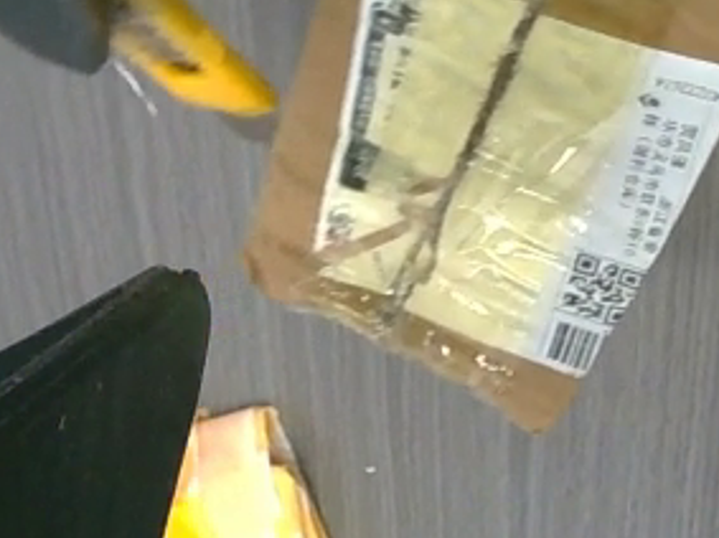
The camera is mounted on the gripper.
- Is the gap between the camera and the express box at column 539, row 49 smaller than 9 centimetres? (Y/N)
= N
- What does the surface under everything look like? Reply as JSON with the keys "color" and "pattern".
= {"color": "grey", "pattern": "streaky wood grain"}
- What's the camera depth reading for the surface at column 590, row 282? Give it in cm. Just the number.
= 18.8
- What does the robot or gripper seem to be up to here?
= It seems to be handling or reaching for things on the surface, though a single photo doesn't show exactly what the goal is.
- Please give distance of the surface at column 694, row 262 from the express box at column 539, row 49. Give it in cm. Just the number.
= 12.9
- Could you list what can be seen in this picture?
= There's a taped brown cardboard parcel with shipping labels, a yellow and dark grey object at the top left, a shiny orange and yellow package at the bottom, and a black gripper finger at the left.
